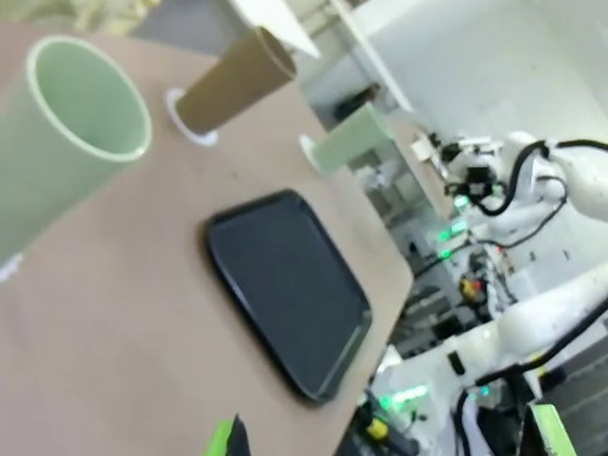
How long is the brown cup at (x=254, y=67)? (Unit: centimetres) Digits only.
16.8
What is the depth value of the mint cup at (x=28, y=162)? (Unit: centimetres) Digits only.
22.0
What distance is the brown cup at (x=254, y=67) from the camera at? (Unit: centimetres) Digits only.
58.9
